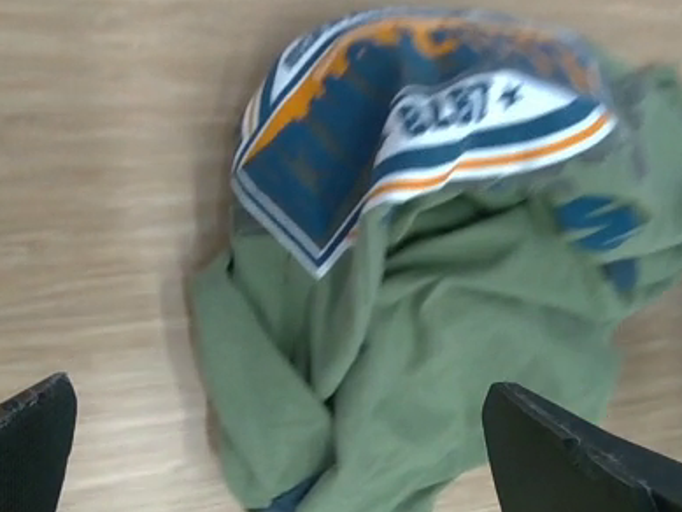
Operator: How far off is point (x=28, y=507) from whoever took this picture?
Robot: It's 11.4 cm away.
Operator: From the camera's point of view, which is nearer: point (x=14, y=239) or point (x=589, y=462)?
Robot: Point (x=589, y=462), it seems.
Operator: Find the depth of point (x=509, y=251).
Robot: I'd estimate 26.6 cm.
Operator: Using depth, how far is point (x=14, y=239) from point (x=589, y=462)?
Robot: About 24.2 cm.
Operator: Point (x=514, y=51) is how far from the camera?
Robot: Point (x=514, y=51) sits about 25.5 cm away.
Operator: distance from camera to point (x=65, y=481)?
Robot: 27.8 cm from the camera.
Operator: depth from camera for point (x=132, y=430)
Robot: Approximately 28.7 cm.
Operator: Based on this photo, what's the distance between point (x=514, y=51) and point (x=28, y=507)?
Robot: It comes to 21.7 cm.
